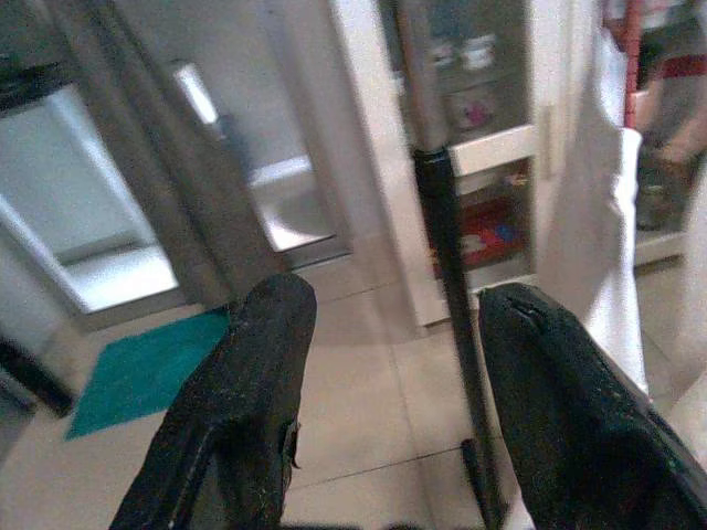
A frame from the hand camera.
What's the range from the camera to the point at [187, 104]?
0.962 meters
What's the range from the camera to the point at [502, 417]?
0.089 meters
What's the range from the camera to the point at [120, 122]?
0.940 meters
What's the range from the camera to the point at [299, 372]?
0.086 meters
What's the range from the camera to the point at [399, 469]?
0.886 meters
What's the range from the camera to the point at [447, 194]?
0.325 meters
